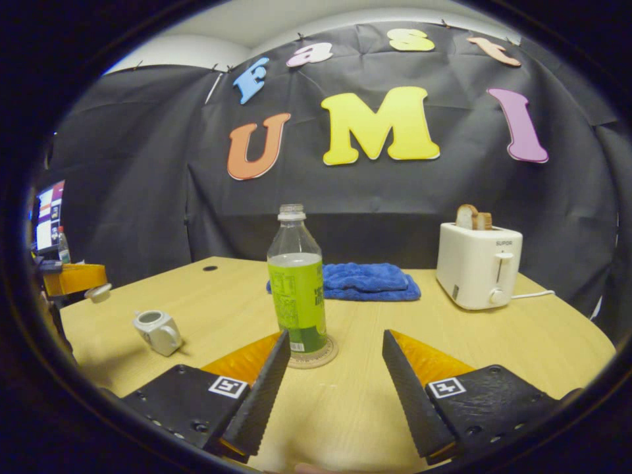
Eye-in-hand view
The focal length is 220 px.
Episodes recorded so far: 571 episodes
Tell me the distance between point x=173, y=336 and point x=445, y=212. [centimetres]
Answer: 67.2
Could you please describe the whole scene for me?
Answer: A gripper with black and orange fingers faces a light wooden table holding a bottle with a green label, a small white cup, a folded blue cloth and a white toaster with bread in it. Behind the table hangs a black cloth decorated with colourful letters spelling "Fast UMI".
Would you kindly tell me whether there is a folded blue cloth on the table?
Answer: Yes, there is.
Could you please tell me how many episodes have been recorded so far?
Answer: 571 episodes
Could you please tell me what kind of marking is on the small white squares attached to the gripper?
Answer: A black-and-white square marker pattern
